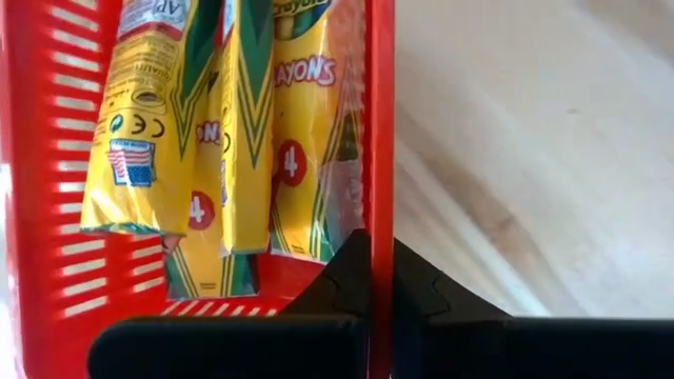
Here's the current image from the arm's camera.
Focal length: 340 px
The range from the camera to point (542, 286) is 15.1cm.
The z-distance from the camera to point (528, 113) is 15.1cm.
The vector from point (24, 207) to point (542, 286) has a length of 20.4cm.
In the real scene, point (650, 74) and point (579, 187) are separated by 5.2cm, point to point.
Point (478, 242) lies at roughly 15.8cm from the camera.
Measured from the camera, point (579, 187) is 14.6cm away.
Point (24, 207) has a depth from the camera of 11.4cm.
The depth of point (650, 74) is 13.8cm.
